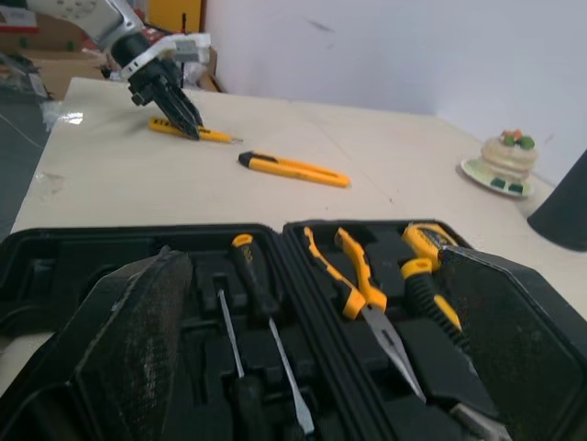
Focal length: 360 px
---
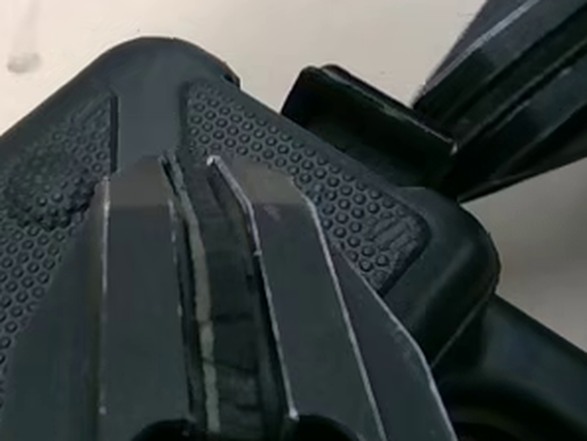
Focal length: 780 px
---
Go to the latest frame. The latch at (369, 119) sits 138 mm from the camera.
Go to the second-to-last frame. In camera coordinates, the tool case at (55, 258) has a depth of 249 mm.
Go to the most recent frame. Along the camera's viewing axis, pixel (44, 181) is 111 mm out.
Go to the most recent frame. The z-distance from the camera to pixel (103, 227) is 69 mm.
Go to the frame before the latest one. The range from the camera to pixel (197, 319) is 229 mm.
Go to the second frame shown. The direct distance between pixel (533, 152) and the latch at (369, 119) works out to 29 mm.
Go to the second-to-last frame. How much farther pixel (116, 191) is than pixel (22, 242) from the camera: 110 mm.
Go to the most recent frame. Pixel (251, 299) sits 66 mm from the camera.
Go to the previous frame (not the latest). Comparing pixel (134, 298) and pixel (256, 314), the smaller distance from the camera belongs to pixel (134, 298).
